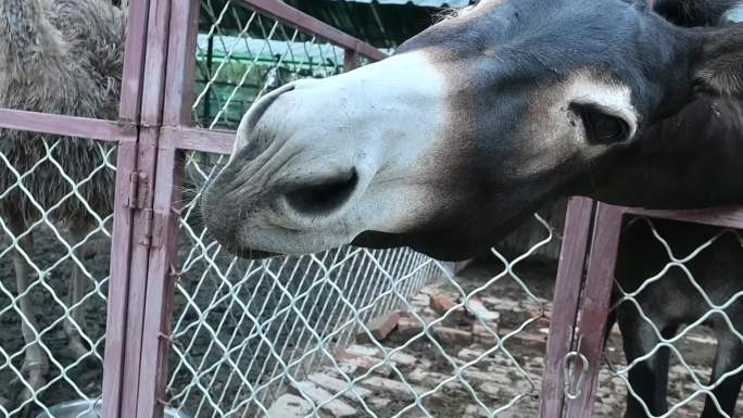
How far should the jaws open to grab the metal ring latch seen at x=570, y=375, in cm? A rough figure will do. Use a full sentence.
To grasp the metal ring latch seen at x=570, y=375, the gripper must open about 3 centimeters.
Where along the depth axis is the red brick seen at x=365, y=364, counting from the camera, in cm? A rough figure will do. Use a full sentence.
In camera coordinates, the red brick seen at x=365, y=364 has a depth of 340 centimeters.
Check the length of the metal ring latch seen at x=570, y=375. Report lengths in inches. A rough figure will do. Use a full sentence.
The estimate for the length of the metal ring latch seen at x=570, y=375 is 3 inches.
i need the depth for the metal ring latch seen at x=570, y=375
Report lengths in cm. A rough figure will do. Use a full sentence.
From where the picture was taken, the metal ring latch seen at x=570, y=375 is about 166 centimeters away.
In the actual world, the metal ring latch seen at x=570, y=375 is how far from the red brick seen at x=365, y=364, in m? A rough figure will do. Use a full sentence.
The actual distance between the metal ring latch seen at x=570, y=375 and the red brick seen at x=365, y=364 is close to 1.79 meters.
